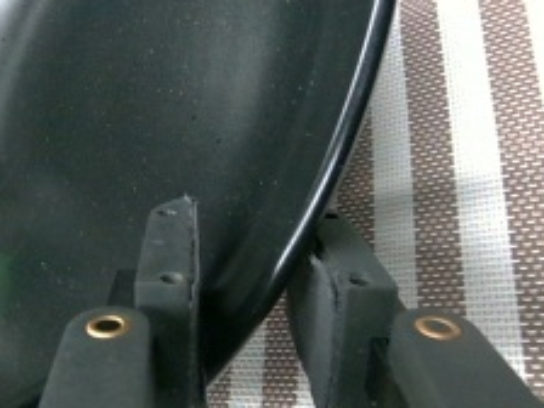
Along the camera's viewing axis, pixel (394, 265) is 5.9 in out.
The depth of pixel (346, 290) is 2.9 in.
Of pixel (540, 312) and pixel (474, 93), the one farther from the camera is pixel (474, 93).
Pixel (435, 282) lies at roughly 5.6 in from the camera.
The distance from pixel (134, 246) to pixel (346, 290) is 3.8 in.
